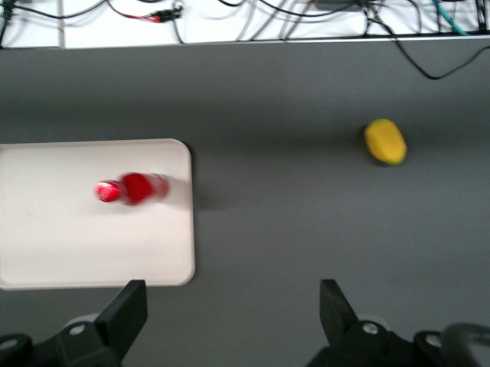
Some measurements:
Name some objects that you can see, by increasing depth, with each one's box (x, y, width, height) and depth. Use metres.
1. red bottle: [95, 173, 75, 32]; 0.400 m
2. yellow lemon: [364, 119, 43, 46]; 0.497 m
3. white tray: [0, 139, 194, 150]; 0.546 m

